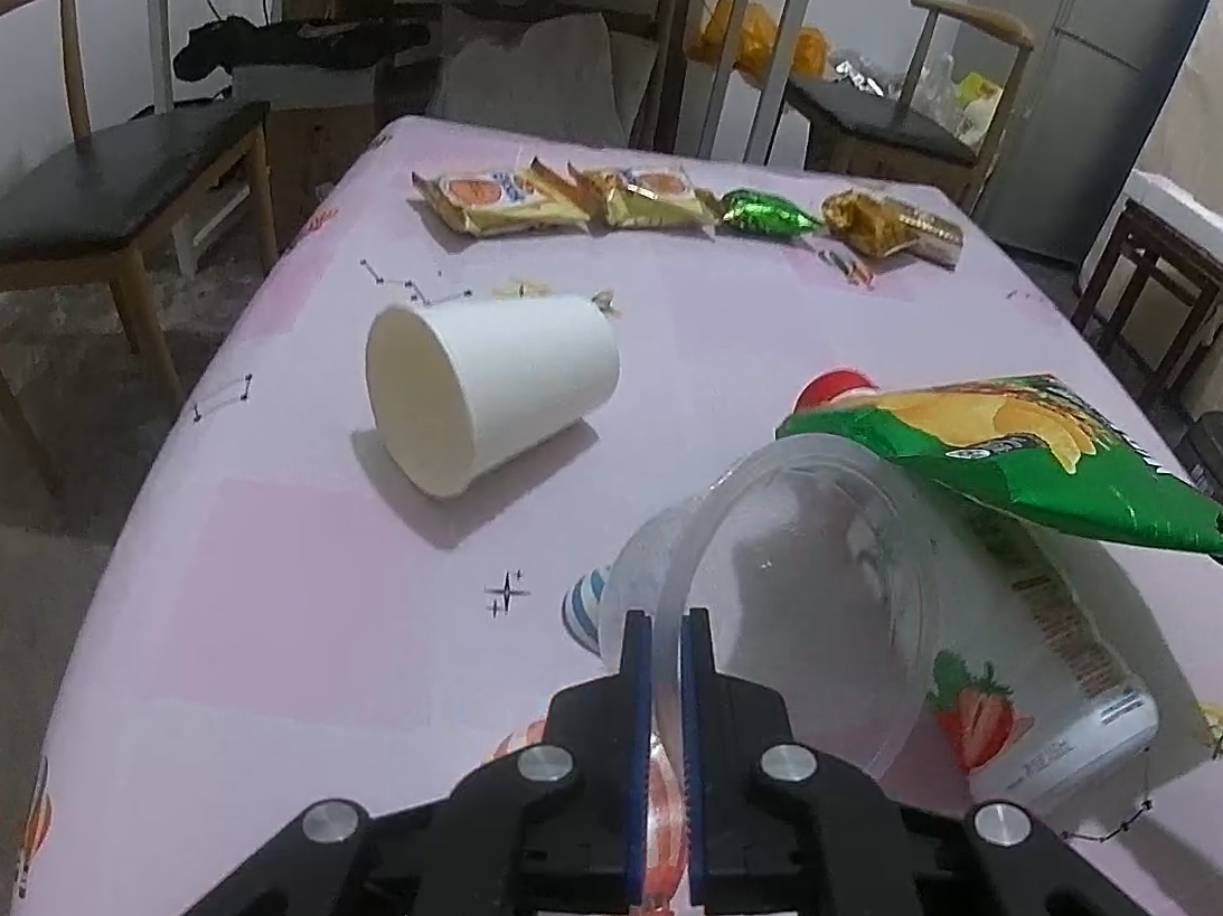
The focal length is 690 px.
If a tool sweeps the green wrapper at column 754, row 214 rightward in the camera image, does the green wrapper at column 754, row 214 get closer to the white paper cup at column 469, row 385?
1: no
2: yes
1
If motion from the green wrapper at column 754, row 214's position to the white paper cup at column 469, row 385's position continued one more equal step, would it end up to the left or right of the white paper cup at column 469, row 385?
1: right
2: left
2
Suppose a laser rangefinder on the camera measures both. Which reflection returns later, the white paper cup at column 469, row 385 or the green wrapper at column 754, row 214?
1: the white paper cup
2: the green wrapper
2
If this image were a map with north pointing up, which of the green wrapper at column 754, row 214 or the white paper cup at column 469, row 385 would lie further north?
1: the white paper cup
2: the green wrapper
2
